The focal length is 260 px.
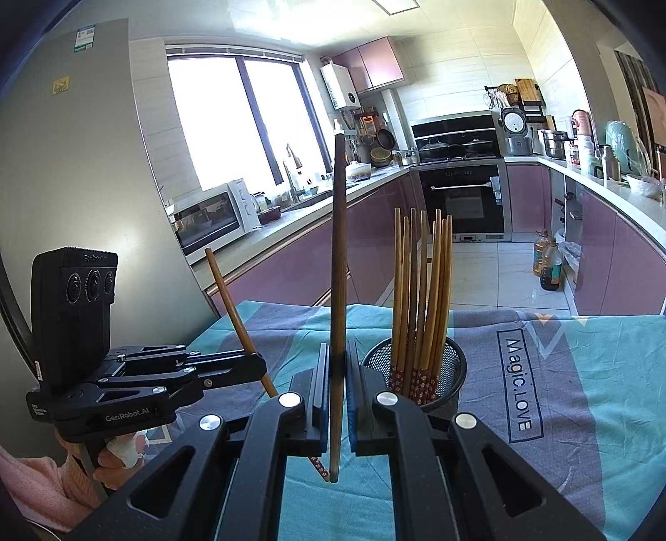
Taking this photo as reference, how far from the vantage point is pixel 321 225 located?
43.65 inches

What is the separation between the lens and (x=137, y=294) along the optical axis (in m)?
0.454

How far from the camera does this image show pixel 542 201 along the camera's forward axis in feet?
5.094

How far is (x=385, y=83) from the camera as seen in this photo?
6.425ft

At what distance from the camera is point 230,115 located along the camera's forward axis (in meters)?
1.381

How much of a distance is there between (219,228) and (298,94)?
1.936 meters

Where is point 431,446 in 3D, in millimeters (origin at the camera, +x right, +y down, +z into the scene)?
(25, 42, 54)

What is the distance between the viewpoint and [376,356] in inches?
8.48

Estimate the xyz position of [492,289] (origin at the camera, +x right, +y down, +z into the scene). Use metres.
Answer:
(1.082, 0.006, 1.509)

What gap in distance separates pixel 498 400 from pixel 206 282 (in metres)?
0.744

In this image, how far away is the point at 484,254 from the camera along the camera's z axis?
190.7 cm

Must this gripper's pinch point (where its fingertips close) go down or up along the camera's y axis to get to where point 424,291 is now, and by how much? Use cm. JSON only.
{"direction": "up", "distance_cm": 3.4}

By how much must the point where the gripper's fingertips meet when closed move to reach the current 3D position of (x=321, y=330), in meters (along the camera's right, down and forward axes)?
(-0.021, 0.030, 0.277)

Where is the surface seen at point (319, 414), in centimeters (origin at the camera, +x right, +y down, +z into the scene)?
(-0.5, 3.9, 7.2)

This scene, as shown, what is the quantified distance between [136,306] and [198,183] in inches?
39.66

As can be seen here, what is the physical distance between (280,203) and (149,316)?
4.062 ft

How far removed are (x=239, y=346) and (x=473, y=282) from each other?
5.574 ft

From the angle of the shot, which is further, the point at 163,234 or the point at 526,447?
the point at 163,234

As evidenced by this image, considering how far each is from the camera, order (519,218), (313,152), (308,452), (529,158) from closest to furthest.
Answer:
1. (308,452)
2. (529,158)
3. (519,218)
4. (313,152)

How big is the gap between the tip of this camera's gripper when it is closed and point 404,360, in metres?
0.101

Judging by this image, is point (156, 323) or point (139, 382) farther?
point (156, 323)

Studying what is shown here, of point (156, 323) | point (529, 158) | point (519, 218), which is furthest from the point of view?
point (519, 218)

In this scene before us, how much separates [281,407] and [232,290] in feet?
2.438

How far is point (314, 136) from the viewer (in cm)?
218.3

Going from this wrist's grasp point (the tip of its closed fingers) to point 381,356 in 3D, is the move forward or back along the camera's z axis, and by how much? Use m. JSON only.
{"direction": "forward", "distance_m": 0.090}

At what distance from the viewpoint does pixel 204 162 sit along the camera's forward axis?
128.6 cm

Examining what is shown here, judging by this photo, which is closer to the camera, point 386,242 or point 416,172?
point 386,242
